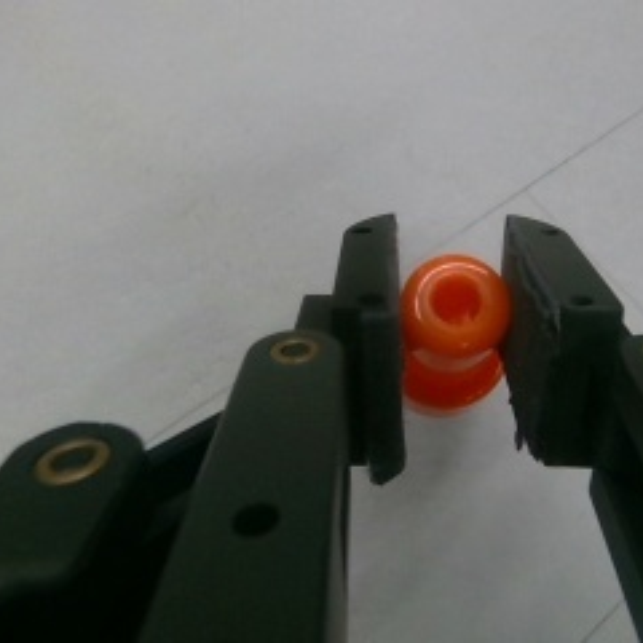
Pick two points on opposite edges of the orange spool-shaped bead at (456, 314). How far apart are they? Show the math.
True span: about 3.1 cm
Edge pixels: (456, 255), (456, 411)
Span in pixels = 411 - 255 = 156 px
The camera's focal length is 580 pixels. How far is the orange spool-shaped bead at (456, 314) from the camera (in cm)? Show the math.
Depth = focal length * true span / span in pixels = 580 * 3.1 / 156 = 11.5 cm
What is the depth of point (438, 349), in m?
0.10
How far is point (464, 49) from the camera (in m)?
0.18
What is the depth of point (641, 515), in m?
0.08
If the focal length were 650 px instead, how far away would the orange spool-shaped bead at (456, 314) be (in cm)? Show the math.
Depth = focal length * true span / span in pixels = 650 * 3.1 / 156 = 12.9 cm
